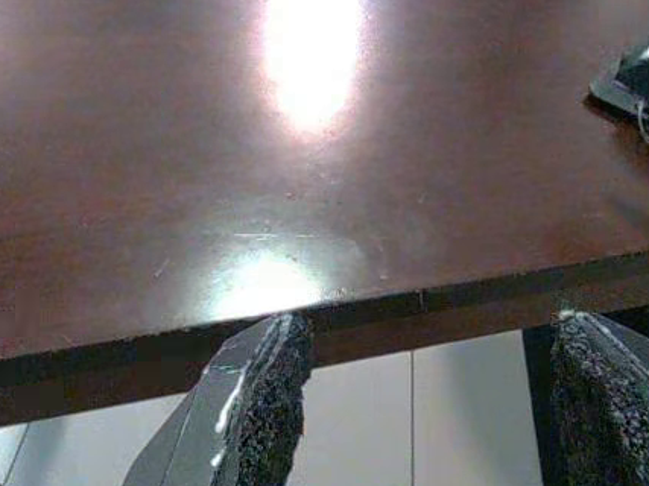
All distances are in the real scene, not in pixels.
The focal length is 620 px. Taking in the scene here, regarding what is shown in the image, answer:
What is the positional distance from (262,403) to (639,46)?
0.269 m

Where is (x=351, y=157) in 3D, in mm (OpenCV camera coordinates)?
(9, -31, 226)

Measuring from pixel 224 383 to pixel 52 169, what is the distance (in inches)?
6.35

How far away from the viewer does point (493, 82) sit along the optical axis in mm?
258

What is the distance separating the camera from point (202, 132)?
0.233 meters

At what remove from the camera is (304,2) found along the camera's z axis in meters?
0.297

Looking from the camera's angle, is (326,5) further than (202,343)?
Yes

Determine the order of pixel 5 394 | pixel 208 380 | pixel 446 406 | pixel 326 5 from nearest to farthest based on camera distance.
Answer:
pixel 208 380
pixel 5 394
pixel 326 5
pixel 446 406

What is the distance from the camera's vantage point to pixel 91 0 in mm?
289

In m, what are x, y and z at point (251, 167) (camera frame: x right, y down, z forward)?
(-0.026, -0.026, 0.221)

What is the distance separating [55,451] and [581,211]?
0.812 meters

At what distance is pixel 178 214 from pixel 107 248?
2.5 centimetres

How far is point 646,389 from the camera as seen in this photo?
0.077 m

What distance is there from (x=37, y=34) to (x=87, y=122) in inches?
2.58

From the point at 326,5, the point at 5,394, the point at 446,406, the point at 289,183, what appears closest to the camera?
the point at 5,394

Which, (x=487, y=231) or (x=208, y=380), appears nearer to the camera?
(x=208, y=380)

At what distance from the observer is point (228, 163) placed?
0.223 m

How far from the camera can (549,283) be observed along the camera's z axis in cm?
19.8

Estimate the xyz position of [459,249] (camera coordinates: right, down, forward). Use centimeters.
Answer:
(4.3, 0.3, 19.8)

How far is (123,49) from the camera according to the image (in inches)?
10.45

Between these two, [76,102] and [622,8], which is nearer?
[76,102]

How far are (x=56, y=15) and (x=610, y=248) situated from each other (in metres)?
0.248

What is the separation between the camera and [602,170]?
22.5 cm
